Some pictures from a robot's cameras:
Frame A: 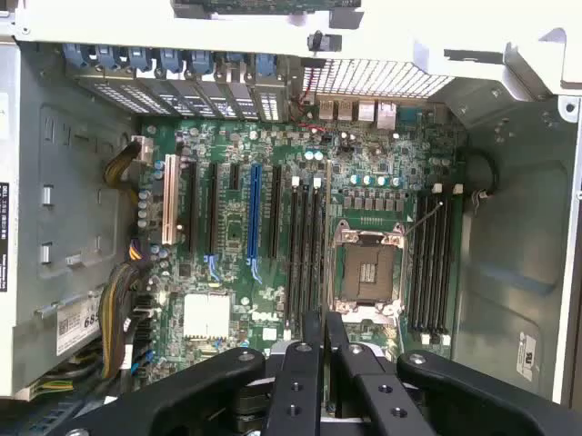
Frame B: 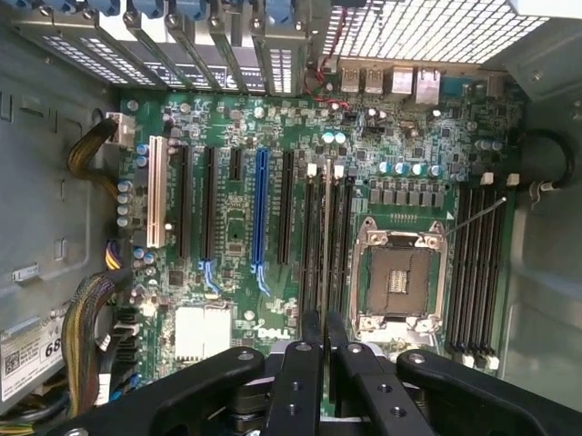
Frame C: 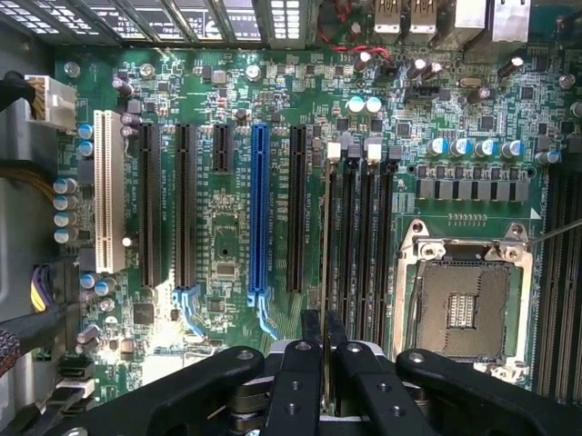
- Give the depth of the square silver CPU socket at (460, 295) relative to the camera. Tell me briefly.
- 201 millimeters from the camera.
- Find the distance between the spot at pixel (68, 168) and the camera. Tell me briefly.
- 197 millimeters from the camera.
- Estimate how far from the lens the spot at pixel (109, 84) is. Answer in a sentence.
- The depth is 194 millimeters.
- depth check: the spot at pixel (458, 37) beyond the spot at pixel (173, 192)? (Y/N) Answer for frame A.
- N
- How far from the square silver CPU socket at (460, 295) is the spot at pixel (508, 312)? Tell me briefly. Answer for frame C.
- Straight line: 30 millimeters.
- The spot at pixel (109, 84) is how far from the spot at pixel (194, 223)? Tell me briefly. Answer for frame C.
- Close to 89 millimeters.
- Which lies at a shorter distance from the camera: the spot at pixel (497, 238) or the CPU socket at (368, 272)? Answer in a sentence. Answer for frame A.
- The spot at pixel (497, 238) is nearer.
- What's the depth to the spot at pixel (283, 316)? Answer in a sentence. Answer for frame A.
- The depth is 356 millimeters.
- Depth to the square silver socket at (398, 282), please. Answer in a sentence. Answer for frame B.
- The depth is 292 millimeters.
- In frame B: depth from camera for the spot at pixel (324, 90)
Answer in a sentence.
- It's about 278 millimeters away.
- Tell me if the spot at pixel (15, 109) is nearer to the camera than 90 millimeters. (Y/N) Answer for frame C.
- N
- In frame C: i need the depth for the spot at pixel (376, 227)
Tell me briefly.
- Looks like 198 millimeters.
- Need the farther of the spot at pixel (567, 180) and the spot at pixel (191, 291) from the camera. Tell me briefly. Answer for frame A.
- Looks like the spot at pixel (191, 291).
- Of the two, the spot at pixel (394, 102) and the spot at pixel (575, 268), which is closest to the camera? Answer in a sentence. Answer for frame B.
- The spot at pixel (575, 268) sits closer.
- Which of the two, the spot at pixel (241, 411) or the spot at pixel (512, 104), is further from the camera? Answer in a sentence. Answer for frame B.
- I'd go with the spot at pixel (512, 104).
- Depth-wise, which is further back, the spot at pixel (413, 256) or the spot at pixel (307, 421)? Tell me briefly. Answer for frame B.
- Probably the spot at pixel (413, 256).
